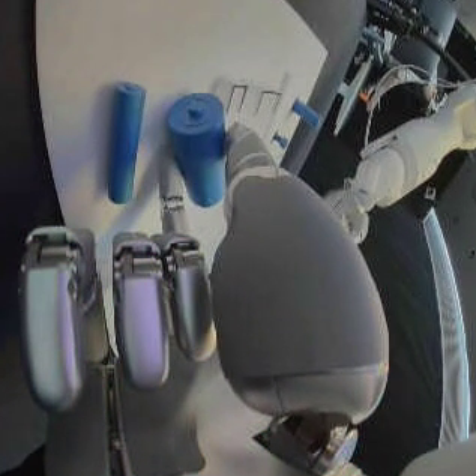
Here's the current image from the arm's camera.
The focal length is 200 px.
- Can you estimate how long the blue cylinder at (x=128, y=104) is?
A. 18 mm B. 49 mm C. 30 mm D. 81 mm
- B
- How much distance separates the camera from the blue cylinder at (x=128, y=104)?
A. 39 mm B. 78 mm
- B
